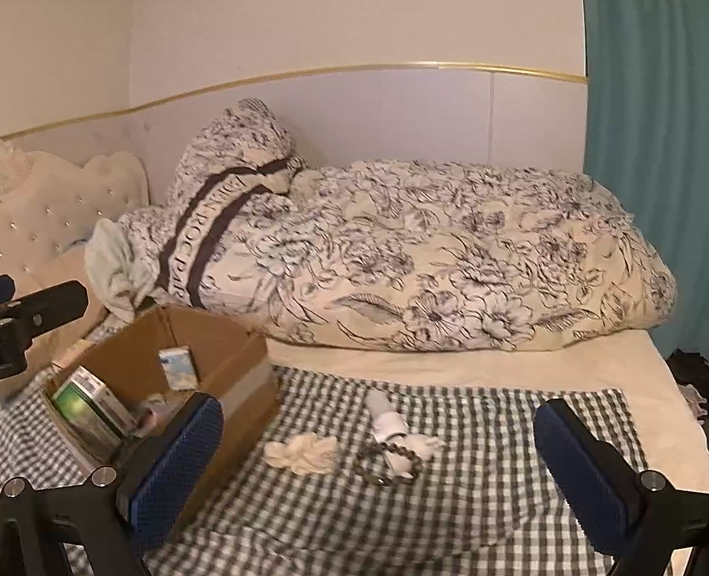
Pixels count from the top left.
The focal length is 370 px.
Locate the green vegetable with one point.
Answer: I don't see any green vegetable in this image.
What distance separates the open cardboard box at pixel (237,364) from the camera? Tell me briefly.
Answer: Roughly 0.432 m from the viewpoint.
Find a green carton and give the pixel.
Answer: (85,408)
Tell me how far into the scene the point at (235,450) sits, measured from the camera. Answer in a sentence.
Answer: It's 0.429 m away.
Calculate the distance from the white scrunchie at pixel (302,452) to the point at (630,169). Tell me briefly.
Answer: 1.350 m
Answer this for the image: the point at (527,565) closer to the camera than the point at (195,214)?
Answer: yes
